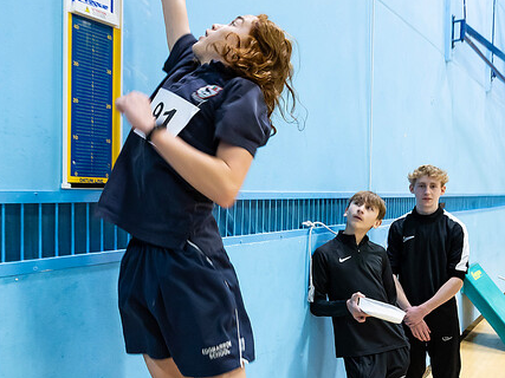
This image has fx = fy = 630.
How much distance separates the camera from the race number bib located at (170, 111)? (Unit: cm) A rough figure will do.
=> 141 centimeters.
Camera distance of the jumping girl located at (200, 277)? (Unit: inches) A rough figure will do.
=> 59 inches.
